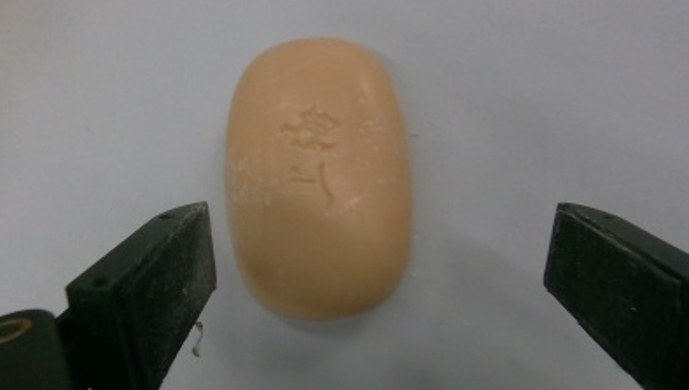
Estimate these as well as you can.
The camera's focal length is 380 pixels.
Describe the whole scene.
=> A rounded, peach-orange bar that looks like soap, with worn markings pressed into its top, lies on a plain pale grey surface. Two dark gripper fingers reach in from the lower left and right, on either side of the bar. A small scrap of debris lies near the left finger.
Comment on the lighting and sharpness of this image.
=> The lighting is dim and fairly even, and the picture is slightly soft and grainy.
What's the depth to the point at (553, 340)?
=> I'd estimate 11.7 centimetres.
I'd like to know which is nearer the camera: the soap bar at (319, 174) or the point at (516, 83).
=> The soap bar at (319, 174) is nearer.
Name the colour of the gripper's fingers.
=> Black
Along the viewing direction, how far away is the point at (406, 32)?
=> Close to 14.0 centimetres.
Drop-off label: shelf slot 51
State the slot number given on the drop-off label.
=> Slot 51
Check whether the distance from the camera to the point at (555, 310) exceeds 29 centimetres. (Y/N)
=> N
